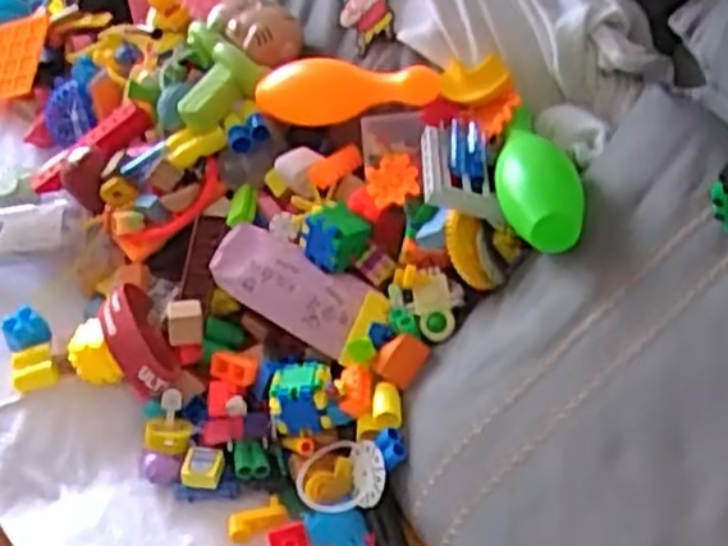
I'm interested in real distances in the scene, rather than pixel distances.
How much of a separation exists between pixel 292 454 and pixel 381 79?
0.358m

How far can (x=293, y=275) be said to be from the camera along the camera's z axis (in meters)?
0.851

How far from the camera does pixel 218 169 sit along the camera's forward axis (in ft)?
3.170

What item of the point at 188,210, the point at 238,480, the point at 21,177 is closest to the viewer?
the point at 238,480

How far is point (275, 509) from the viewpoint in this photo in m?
0.777

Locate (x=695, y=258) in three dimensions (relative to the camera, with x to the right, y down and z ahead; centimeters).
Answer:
(23.5, -1.1, 65.6)

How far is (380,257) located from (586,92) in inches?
9.49

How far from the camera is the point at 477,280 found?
79.4 centimetres

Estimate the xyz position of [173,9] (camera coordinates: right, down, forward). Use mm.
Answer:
(-229, -317, 1079)

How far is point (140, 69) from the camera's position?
1.090 meters

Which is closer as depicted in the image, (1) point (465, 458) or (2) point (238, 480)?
(1) point (465, 458)

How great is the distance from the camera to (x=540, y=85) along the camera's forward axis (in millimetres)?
1059

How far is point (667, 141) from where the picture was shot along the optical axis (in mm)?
728

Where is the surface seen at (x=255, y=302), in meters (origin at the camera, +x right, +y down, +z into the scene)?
(-0.102, 0.027, 0.861)

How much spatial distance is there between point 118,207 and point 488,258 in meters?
0.404

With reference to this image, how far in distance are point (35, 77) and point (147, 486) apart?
2.177ft

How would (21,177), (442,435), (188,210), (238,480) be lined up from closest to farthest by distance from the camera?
(442,435)
(238,480)
(188,210)
(21,177)

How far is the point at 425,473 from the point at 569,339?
156 millimetres

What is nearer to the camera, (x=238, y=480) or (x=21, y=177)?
(x=238, y=480)

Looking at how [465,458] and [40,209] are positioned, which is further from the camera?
[40,209]

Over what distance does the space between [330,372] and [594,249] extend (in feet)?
0.829

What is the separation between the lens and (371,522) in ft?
2.484

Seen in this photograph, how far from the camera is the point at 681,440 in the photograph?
0.599 meters
